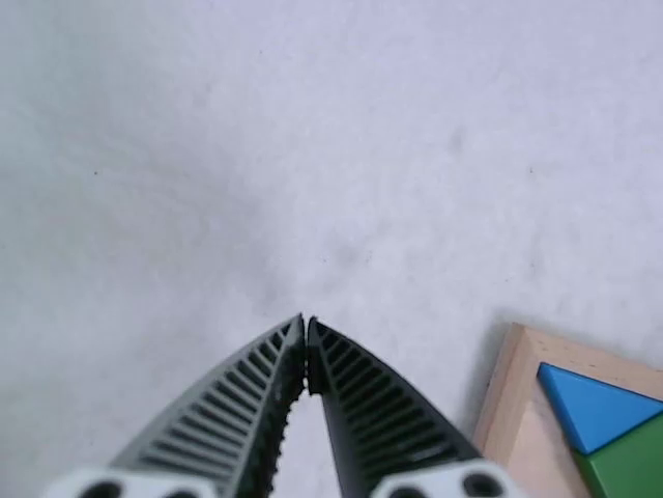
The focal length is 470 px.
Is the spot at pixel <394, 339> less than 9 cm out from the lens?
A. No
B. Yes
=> A. No
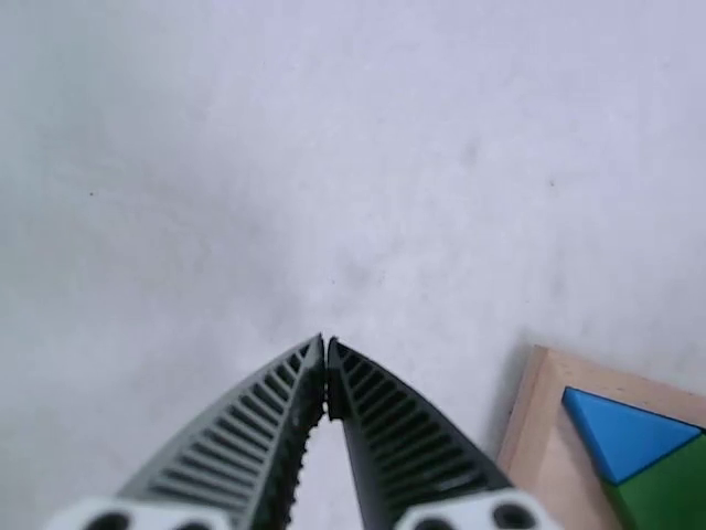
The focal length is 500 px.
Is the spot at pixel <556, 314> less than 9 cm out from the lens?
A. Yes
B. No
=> B. No
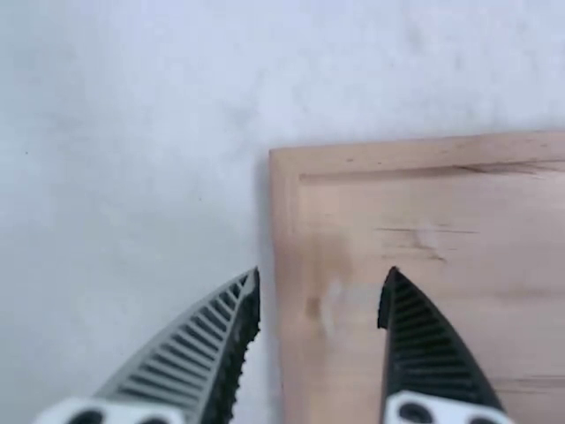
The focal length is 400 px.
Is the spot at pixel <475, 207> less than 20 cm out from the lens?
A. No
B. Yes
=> B. Yes
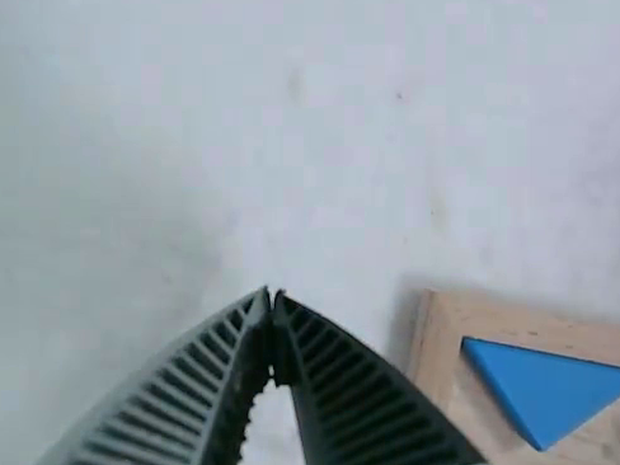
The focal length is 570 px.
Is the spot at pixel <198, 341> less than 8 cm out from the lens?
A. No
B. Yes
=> A. No
